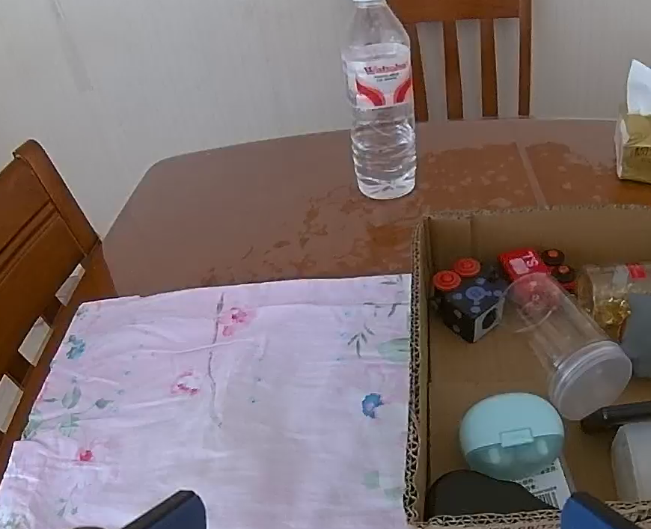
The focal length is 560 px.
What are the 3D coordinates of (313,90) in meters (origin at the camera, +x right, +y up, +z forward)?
(-0.035, 0.429, 1.330)

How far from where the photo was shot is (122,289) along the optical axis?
0.535 meters

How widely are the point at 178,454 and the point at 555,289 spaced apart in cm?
27.7

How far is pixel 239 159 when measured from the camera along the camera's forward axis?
2.277ft

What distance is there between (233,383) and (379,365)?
10.9 centimetres

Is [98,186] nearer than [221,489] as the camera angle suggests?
No

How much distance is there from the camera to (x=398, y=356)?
1.303 feet

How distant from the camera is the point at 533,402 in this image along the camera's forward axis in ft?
0.946

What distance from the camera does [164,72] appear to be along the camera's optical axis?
1316 millimetres

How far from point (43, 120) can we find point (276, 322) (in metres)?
1.316

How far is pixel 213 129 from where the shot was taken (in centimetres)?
141.3

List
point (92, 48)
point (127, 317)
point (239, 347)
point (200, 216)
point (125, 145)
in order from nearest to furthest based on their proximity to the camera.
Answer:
point (239, 347) → point (127, 317) → point (200, 216) → point (92, 48) → point (125, 145)

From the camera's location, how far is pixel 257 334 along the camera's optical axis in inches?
17.28

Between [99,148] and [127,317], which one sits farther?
[99,148]

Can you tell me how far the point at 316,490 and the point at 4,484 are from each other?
258 millimetres

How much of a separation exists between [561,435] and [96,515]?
12.07 inches

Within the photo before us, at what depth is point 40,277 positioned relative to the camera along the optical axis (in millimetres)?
568

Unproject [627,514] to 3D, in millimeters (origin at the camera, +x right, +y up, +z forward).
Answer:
(135, -108, 205)

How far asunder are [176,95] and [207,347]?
1086mm

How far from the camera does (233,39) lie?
1.257 m

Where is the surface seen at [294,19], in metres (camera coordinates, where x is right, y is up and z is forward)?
(-0.082, 0.576, 1.220)

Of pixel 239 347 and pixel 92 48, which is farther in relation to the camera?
pixel 92 48

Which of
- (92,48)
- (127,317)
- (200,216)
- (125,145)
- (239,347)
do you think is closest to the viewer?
(239,347)
